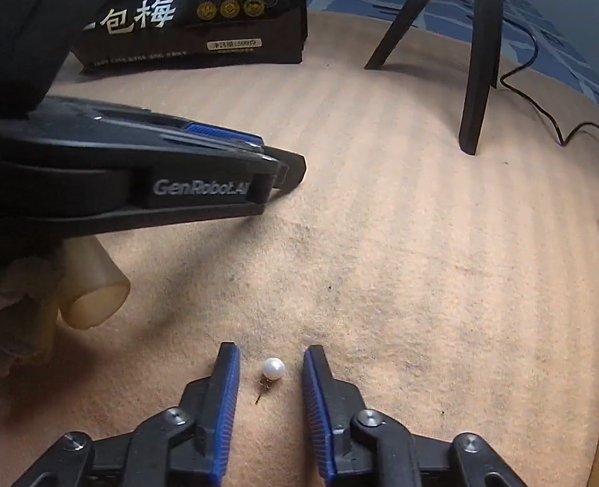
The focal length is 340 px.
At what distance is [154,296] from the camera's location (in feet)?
0.45

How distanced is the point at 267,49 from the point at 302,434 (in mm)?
276

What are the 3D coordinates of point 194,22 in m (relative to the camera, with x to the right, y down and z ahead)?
(-0.082, -0.186, 0.230)

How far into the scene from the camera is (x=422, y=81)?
0.835 feet

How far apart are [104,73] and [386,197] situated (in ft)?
1.00

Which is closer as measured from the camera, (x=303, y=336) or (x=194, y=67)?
(x=303, y=336)

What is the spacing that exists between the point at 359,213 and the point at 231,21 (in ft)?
0.65

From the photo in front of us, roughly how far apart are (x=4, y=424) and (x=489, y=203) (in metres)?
0.28

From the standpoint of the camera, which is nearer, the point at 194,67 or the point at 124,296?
the point at 124,296

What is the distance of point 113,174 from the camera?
0.06 m

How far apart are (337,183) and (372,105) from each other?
0.09 m

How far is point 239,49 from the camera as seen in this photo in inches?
10.00

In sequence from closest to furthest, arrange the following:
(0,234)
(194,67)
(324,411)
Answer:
(0,234), (324,411), (194,67)

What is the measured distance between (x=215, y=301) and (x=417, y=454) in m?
0.10

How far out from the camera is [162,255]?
0.495ft

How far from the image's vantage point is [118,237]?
157 millimetres

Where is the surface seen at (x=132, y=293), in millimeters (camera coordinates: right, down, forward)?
(-75, 22, 139)

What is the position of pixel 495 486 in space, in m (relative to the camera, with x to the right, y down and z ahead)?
(0.047, 0.053, 0.053)

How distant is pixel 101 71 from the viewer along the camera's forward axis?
10.83 inches

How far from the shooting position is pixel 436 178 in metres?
0.18

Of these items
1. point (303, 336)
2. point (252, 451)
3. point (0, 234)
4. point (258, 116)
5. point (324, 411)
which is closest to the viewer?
point (0, 234)

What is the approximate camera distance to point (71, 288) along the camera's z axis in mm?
86

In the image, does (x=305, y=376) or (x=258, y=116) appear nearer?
(x=305, y=376)
